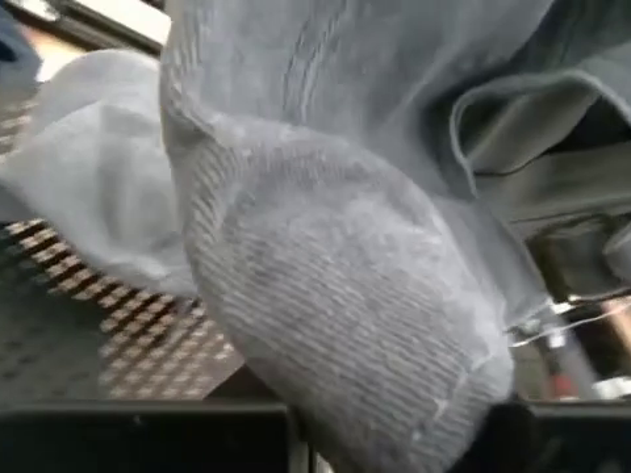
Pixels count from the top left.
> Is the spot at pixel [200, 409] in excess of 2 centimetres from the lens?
Yes
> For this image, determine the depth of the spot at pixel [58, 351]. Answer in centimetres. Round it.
23 centimetres
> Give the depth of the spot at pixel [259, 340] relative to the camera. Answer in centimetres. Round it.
6 centimetres
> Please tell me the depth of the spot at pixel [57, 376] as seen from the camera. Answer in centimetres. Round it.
22 centimetres
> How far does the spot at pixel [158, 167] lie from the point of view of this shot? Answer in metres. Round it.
0.26 metres
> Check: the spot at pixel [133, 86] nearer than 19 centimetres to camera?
No
